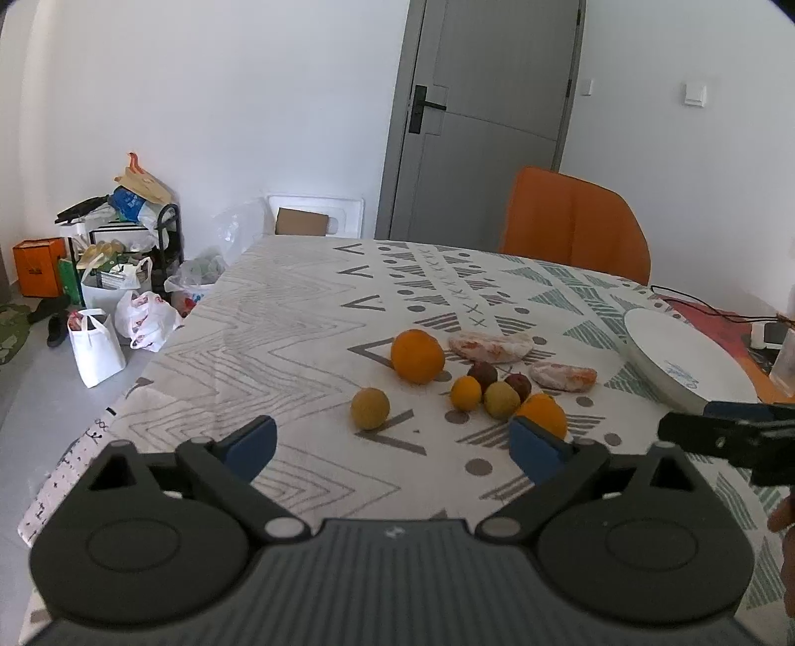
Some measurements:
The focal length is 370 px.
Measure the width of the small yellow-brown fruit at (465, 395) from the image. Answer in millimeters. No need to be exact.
22
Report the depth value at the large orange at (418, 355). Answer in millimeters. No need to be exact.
268
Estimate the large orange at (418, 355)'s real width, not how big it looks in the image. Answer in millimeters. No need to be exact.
42
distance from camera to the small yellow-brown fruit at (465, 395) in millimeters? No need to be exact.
257
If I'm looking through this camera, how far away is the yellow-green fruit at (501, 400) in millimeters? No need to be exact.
252
